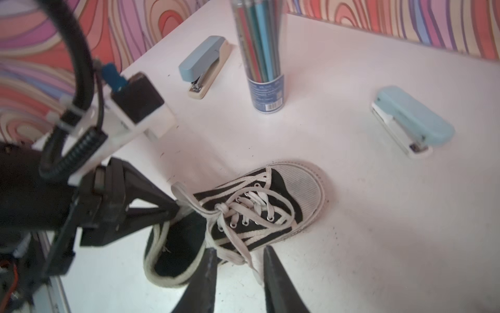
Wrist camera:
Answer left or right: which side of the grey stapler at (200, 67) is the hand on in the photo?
right

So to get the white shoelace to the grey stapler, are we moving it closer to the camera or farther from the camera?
farther

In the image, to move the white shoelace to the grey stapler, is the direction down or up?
up

